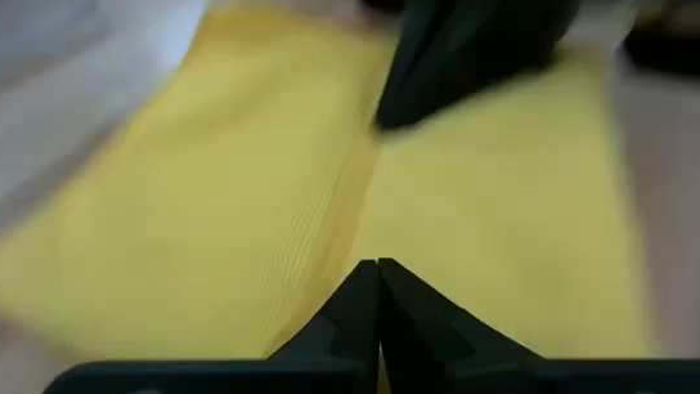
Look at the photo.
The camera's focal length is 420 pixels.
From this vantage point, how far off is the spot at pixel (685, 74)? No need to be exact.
176 millimetres
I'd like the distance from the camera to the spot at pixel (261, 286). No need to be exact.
140 millimetres
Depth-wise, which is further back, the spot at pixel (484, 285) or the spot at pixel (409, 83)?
the spot at pixel (409, 83)
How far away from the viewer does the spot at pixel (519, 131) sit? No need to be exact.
183 millimetres
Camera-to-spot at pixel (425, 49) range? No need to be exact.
191 millimetres
